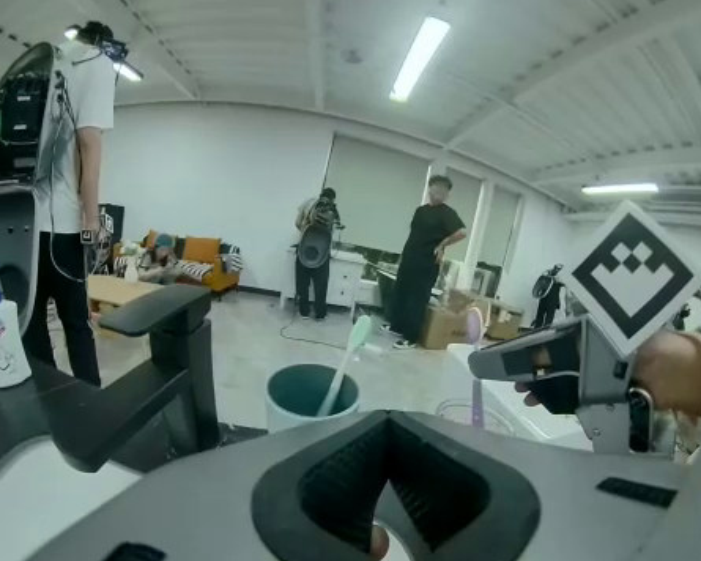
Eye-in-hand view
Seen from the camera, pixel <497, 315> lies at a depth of 298.4 cm.
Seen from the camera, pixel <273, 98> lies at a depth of 283.6 cm.
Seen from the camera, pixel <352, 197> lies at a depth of 347.1 cm.
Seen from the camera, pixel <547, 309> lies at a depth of 316.3 cm.
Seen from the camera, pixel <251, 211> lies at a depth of 324.4 cm.
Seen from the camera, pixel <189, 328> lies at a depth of 17.4 cm.
